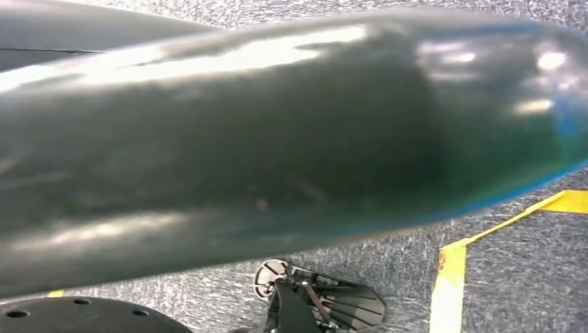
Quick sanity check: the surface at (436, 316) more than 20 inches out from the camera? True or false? False
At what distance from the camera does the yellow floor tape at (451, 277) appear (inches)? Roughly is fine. About 9 inches from the camera.
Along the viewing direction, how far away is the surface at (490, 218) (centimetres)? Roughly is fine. About 22 centimetres.
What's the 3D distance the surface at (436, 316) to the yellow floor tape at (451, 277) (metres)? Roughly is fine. approx 0.03 metres
